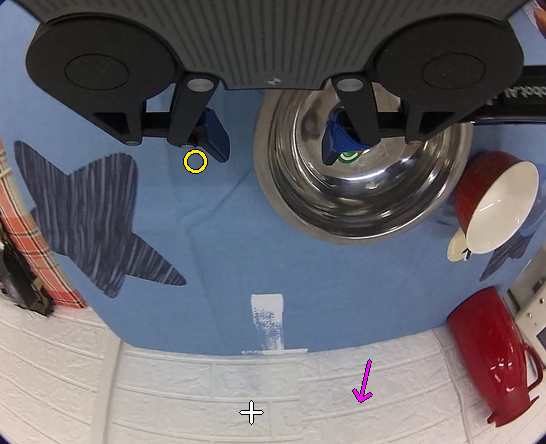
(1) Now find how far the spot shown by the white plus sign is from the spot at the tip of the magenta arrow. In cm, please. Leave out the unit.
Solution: 19.3
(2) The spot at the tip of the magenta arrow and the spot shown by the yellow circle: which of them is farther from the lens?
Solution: spot at the tip of the magenta arrow
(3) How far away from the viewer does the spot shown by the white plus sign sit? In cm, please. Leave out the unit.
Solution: 34.0
